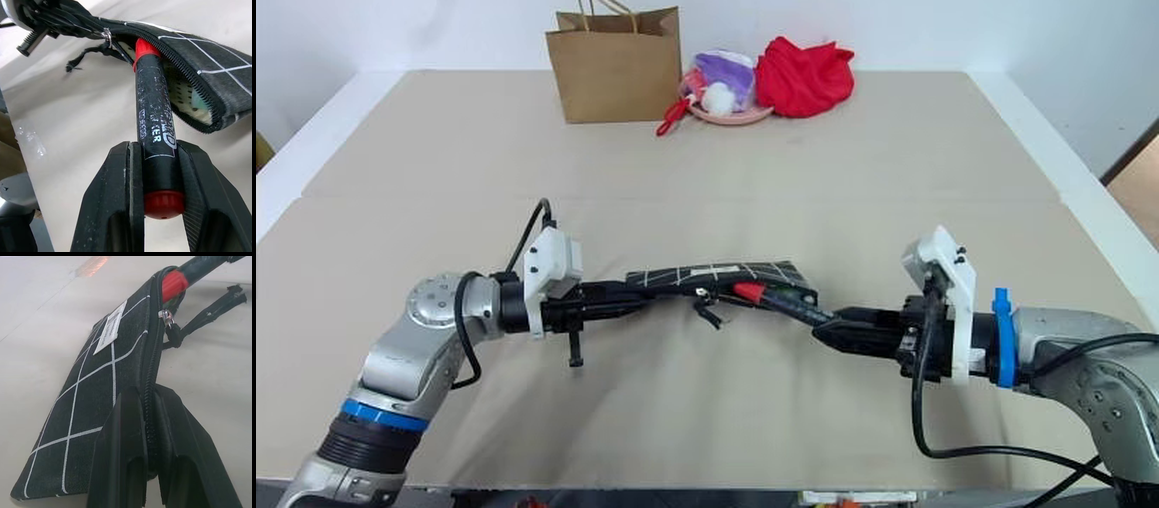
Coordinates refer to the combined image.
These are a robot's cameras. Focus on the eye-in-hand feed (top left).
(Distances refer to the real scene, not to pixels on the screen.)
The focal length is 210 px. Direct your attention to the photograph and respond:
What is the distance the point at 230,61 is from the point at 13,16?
0.23 m

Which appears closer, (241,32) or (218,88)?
(218,88)

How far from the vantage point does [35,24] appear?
24.0cm

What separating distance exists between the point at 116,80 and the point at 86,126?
0.231ft

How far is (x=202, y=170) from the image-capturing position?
6.7 cm

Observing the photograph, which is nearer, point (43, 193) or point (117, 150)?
point (117, 150)

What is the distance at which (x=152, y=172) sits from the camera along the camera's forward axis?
7.6 cm

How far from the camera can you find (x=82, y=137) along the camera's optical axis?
9.53 inches

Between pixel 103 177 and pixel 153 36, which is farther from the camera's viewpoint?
pixel 153 36

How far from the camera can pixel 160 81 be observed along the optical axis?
11.3cm

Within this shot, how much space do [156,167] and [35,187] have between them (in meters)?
0.20

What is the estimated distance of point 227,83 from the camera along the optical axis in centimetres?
11.7

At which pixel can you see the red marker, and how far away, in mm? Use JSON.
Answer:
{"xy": [154, 115], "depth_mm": 95}

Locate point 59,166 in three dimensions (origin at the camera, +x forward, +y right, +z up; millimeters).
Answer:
(236, -74, -45)

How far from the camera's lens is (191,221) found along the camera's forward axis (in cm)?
6.7

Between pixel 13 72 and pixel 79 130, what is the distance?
0.750 feet

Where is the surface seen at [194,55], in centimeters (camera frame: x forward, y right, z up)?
(12.8, 4.2, 4.4)

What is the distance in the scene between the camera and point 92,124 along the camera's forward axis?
0.24 meters
